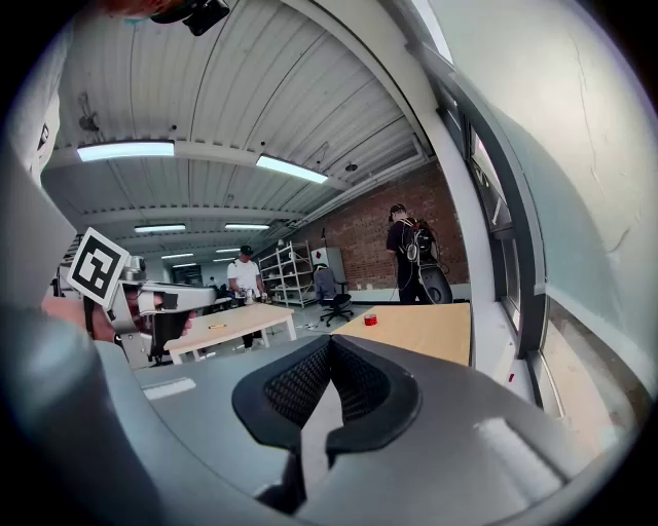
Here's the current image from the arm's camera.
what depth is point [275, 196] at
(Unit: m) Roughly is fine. 3.5 m
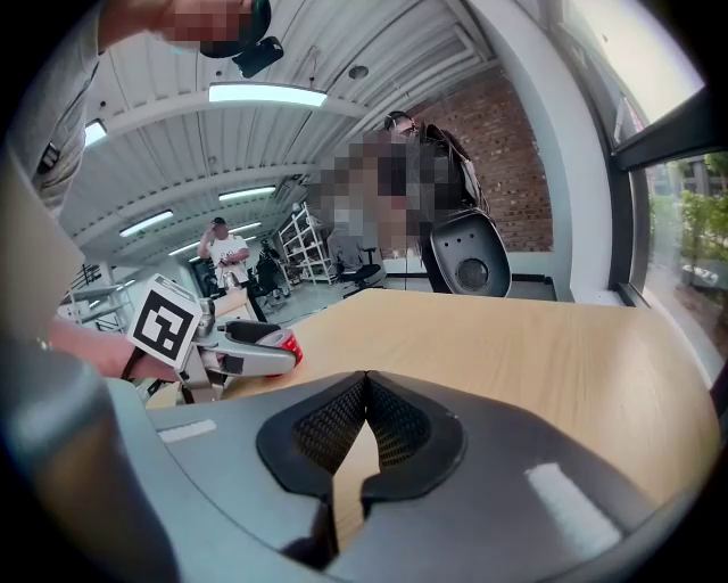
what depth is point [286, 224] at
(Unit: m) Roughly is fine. 5.1 m
